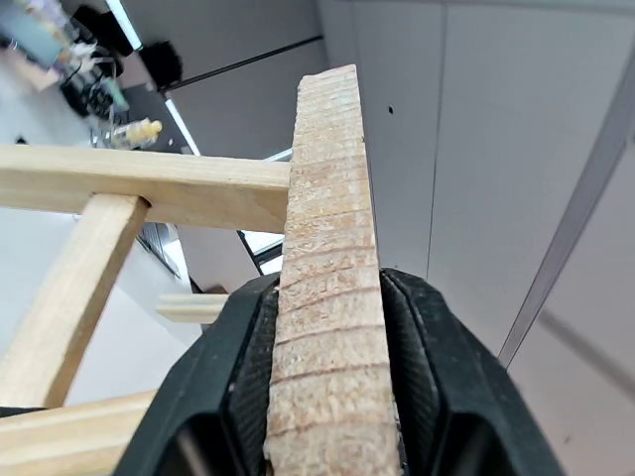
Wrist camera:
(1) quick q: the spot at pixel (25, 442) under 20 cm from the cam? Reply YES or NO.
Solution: YES
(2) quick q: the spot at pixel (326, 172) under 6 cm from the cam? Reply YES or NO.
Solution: NO
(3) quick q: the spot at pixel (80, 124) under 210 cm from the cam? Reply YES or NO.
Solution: YES
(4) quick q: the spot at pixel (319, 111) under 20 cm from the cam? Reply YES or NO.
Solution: YES
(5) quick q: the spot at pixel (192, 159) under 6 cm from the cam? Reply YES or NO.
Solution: NO
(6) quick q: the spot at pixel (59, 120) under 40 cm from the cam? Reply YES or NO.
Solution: NO
